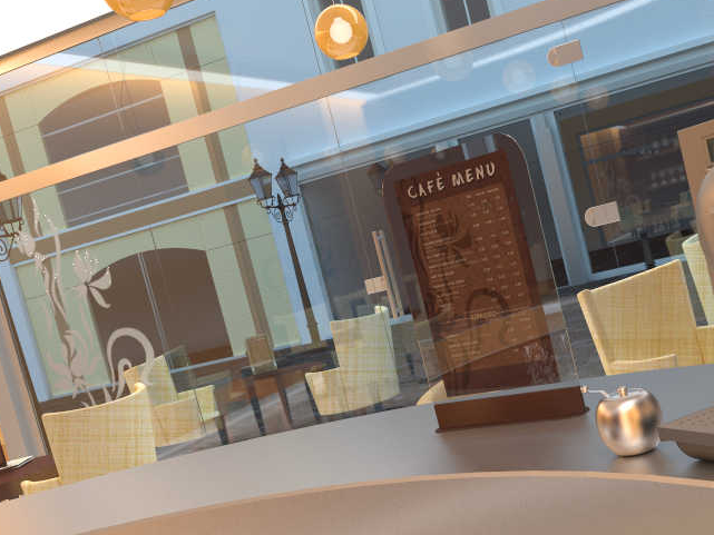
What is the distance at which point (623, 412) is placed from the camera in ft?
3.48

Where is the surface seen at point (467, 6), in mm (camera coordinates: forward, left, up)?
(6227, -691, 1626)

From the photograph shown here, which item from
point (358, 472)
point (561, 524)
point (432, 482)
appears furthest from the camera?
point (358, 472)

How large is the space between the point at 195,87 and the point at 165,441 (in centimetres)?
264

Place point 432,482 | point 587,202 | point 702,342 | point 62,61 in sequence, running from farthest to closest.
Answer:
1. point 62,61
2. point 587,202
3. point 702,342
4. point 432,482

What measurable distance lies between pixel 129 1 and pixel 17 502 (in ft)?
7.98

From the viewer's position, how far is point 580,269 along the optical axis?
6.10 m

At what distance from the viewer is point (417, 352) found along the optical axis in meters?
6.63

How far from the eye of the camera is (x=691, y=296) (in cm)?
583

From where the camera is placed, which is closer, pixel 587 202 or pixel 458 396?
pixel 458 396

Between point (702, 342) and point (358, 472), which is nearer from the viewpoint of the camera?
point (358, 472)

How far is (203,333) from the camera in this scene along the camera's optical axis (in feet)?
24.0

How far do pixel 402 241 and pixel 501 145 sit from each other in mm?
231

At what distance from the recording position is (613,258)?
6007 mm

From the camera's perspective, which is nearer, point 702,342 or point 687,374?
point 687,374

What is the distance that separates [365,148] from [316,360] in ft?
4.99

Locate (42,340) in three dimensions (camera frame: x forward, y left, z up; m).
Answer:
(7.95, 2.45, -0.58)

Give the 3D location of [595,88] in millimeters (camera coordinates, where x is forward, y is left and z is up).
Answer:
(5944, -1439, 1082)

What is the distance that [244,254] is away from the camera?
7101 mm

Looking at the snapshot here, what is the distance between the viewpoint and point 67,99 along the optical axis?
24.9 feet

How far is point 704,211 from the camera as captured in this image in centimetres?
95

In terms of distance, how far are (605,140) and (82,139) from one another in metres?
3.87

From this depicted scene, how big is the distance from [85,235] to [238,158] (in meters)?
1.47
